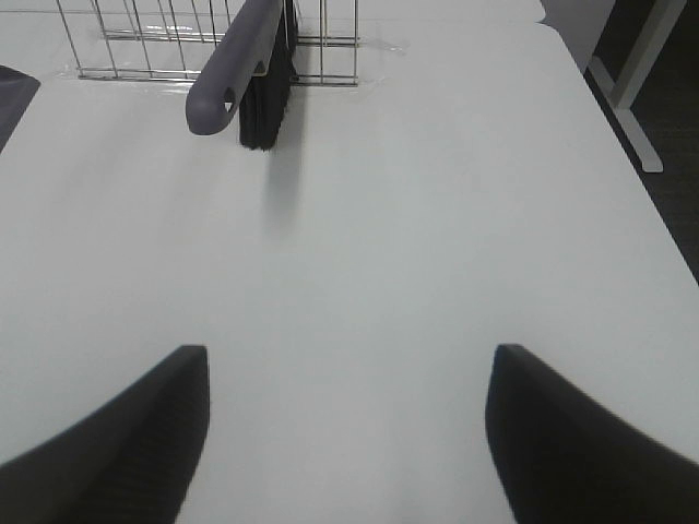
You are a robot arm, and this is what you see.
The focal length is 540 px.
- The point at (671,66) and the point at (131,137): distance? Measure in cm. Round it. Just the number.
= 185
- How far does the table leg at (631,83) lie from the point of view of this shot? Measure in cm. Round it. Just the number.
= 140
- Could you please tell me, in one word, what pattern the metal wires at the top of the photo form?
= Grid
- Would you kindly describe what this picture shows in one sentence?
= Two dark, blurry gripper fingers are over a mostly empty white table, with a grey-purple handled object with a black brush-like part and a wire basket or rack near the top.
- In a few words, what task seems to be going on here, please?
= Possibly handling items on a tabletop
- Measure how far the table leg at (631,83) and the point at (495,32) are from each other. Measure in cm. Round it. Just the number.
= 93
